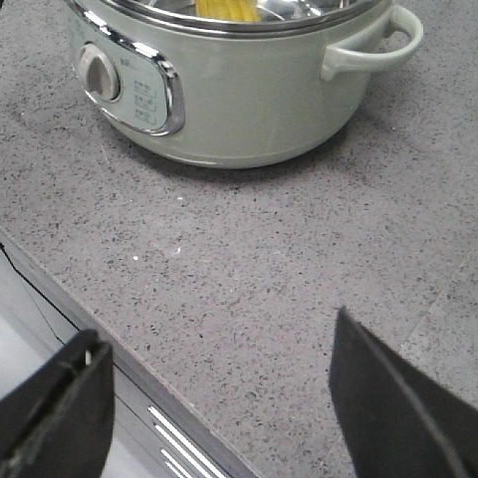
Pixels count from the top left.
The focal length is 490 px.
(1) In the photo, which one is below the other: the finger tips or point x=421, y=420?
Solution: point x=421, y=420
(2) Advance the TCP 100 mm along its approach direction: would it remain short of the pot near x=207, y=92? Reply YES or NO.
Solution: YES
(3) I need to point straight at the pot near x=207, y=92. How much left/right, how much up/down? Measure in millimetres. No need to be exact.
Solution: left 6 mm, then up 41 mm
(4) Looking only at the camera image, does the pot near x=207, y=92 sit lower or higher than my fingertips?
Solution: higher
